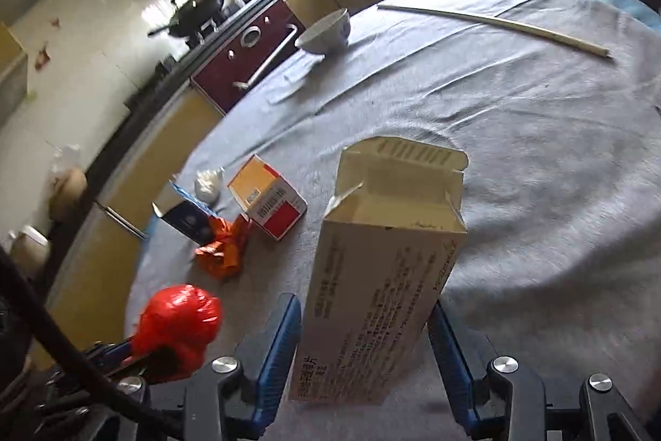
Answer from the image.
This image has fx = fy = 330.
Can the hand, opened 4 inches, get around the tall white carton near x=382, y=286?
Yes
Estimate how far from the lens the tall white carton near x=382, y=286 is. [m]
Roughly 0.102 meters
